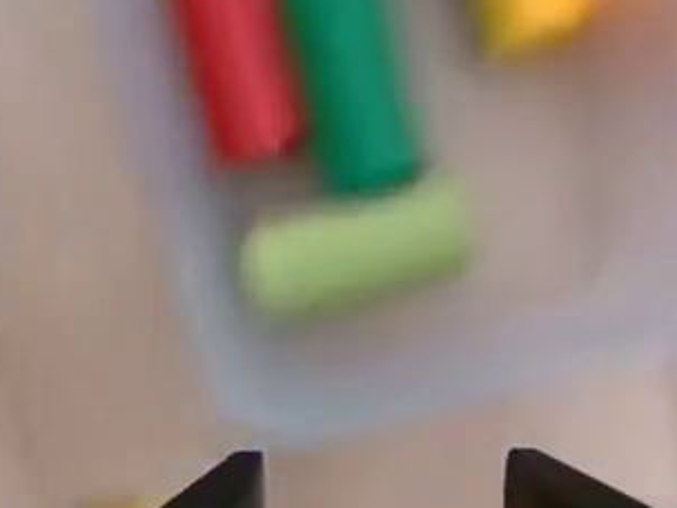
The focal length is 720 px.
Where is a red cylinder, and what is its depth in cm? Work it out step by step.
Position in the image: (228, 54)
Opposite edges: (188, 66), (288, 46)
Size in pixels = sqrt((288 - 188)**2 + (66 - 46)**2) = 102 px
Actual size ~ 2.7 cm
Distance = focal length * actual size / size in pixels = 720 * 2.7 / 102 = 19.1 cm
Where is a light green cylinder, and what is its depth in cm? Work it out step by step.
Position in the image: (357, 243)
Opposite edges: (240, 283), (471, 222)
Size in pixels = sqrt((471 - 240)**2 + (283 - 222)**2) = 239 px
Actual size ~ 6.5 cm
Distance = focal length * actual size / size in pixels = 720 * 6.5 / 239 = 19.6 cm
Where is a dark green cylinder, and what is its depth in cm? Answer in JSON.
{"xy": [352, 76], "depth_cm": 18.7}
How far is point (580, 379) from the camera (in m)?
0.23
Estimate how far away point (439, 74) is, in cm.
21.3
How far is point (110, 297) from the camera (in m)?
0.23
